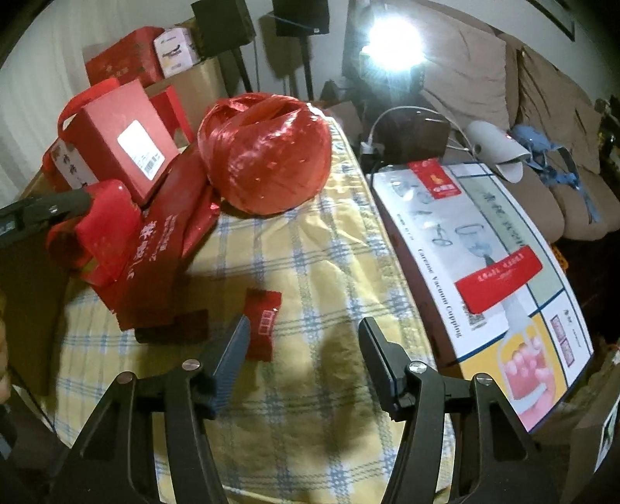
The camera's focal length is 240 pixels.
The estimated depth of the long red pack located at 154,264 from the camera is 0.125 m.
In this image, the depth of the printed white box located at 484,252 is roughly 0.247 m.
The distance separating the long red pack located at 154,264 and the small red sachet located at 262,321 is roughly 0.077 m.
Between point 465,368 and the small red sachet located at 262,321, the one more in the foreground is the small red sachet located at 262,321.
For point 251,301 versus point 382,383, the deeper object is point 251,301.
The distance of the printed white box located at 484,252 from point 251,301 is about 0.289 m.
